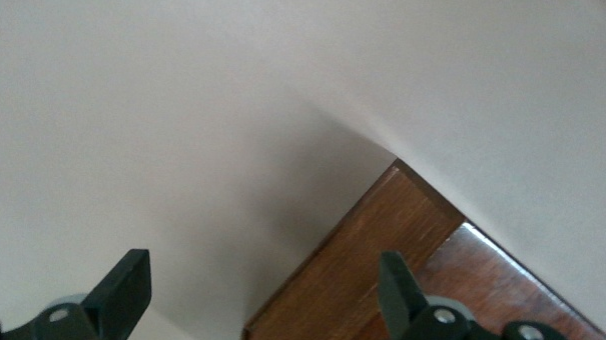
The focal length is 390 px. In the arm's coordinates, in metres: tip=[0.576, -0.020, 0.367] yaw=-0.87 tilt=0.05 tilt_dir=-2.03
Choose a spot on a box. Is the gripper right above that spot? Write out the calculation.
Box: at (341, 280)
Going straight down, the gripper lands at: (276, 132)
Gap right in the picture ~ 0.074 m
Gap up in the picture ~ -0.156 m
Picture right, in the arm's axes = (cos(yaw), sin(yaw)) = (cos(-0.87), sin(-0.87)) = (0.645, -0.764)
Picture up, in the arm's axes = (-sin(yaw), cos(yaw)) = (0.764, 0.645)
Move = gap right * picture right + gap up * picture up = 0.074 * (0.645, -0.764) + (-0.156) * (0.764, 0.645) = (-0.071, -0.157) m
New position = tip + move = (0.576, -0.020) + (-0.071, -0.157) = (0.505, -0.177) m
Distance to move = sqrt((-0.071)**2 + (-0.157)**2) = 0.172 m
Lined up (within 0.02 m)? 0.172 >= 0.02, so no
